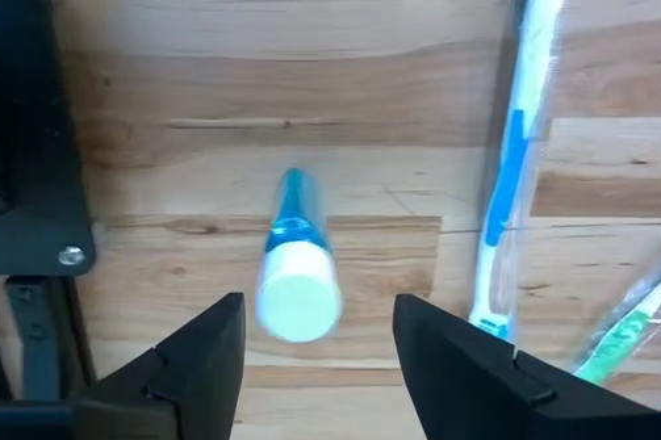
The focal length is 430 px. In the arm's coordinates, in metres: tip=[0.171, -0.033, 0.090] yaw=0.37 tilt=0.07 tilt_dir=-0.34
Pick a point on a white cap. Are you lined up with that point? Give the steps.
White cap: pixel (297, 294)
Spot straight below the gripper: (314, 300)
Offset right in the image ≈ -0.005 m
Offset up in the image ≈ 0.002 m
Image right, in the arm's axes = (cos(yaw), sin(yaw)) = (cos(0.37), sin(0.37)) = (0.932, 0.362)
Image up, in the arm's axes = (-sin(yaw), cos(yaw)) = (-0.362, 0.932)
Move = offset right × image right + offset up × image up = -0.005 × (0.932, 0.362) + 0.002 × (-0.362, 0.932) = (-0.005, 0.000) m
Goal = tip + move = (0.171, -0.033) + (-0.005, 0.000) = (0.166, -0.033) m
Distance to move = √((-0.005)² + 0.000²) = 0.005 m
Lined up (within 0.02 m)? 0.005 < 0.02, so yes
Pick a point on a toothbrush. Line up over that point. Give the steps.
Toothbrush: pixel (619, 343)
Spot straight below the gripper: (314, 300)
Offset right in the image ≈ 0.168 m
Offset up in the image ≈ -0.071 m
Image right, in the arm's axes = (cos(yaw), sin(yaw)) = (cos(0.37), sin(0.37)) = (0.932, 0.362)
Image up, in the arm's axes = (-sin(yaw), cos(yaw)) = (-0.362, 0.932)
Move = offset right × image right + offset up × image up = 0.168 × (0.932, 0.362) + (-0.071) × (-0.362, 0.932) = (0.182, -0.005) m
Goal = tip + move = (0.171, -0.033) + (0.182, -0.005) = (0.353, -0.038) m
Distance to move = √(0.182² + (-0.005)²) = 0.182 m
Lined up already (within 0.02 m)? 0.182 ≥ 0.02, so no
